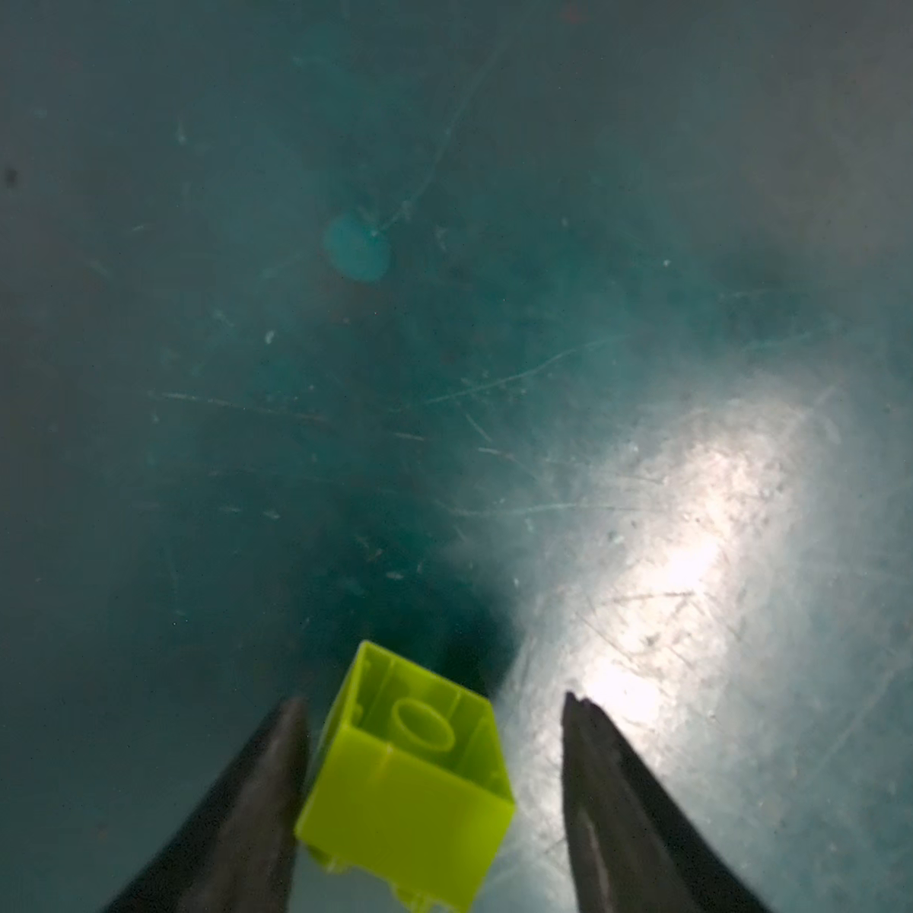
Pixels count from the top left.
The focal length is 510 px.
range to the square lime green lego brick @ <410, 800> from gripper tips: 19 mm.
